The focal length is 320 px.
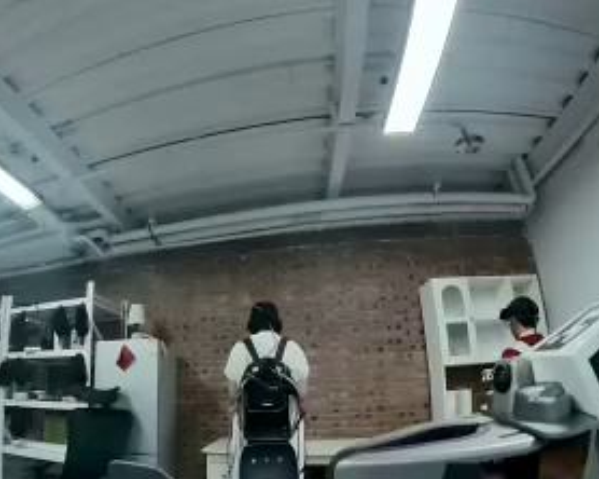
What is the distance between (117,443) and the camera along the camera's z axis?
5.184 ft

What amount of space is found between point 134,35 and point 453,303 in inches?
111.67

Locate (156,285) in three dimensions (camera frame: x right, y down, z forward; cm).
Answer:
(-134.9, 40.7, 289.8)

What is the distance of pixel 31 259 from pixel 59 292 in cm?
55.7

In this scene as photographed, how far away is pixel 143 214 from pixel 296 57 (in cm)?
207.4

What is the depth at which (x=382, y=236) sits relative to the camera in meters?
3.227

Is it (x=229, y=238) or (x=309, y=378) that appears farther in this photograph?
(x=229, y=238)

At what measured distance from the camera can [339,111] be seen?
86.61 inches

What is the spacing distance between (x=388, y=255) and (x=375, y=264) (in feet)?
0.507

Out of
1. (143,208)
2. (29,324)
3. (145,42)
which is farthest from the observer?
(143,208)

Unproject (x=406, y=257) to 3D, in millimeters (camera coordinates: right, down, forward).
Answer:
(972, 142, 3144)

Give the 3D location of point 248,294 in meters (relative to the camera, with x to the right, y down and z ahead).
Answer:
(-0.437, 0.482, 2.898)

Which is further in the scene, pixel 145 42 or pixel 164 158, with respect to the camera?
pixel 164 158

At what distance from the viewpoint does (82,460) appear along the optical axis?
1.419 metres

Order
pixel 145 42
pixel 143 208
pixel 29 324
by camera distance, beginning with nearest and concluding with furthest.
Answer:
pixel 145 42 < pixel 29 324 < pixel 143 208

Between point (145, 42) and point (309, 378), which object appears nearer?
point (145, 42)

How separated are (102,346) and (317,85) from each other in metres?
2.384

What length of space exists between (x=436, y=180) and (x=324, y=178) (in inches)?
43.89

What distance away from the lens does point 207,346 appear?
2.667m

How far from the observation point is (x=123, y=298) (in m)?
2.825

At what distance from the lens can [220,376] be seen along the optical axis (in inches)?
100.47

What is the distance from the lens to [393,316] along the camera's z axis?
2.884 metres

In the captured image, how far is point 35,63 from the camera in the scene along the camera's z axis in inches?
57.62
